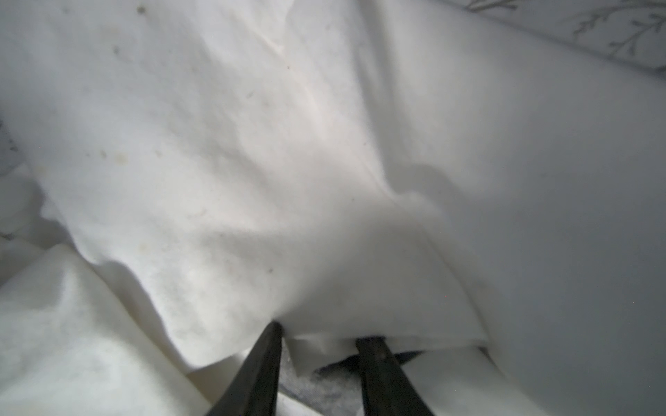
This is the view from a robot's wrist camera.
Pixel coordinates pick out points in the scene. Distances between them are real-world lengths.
Between point [182, 293] and point [149, 275], how far is it?
0.6 in.
Need depth of point [315, 16] from the camera.
Options: 2.9 in | 1.1 in | 1.7 in | 4.7 in
2.9 in
If I'm looking through this camera, how far away is point [197, 112]?
Options: 3.3 in | 6.2 in
3.3 in
Point [182, 293] — depth?
Options: 5.4 in | 3.6 in
3.6 in
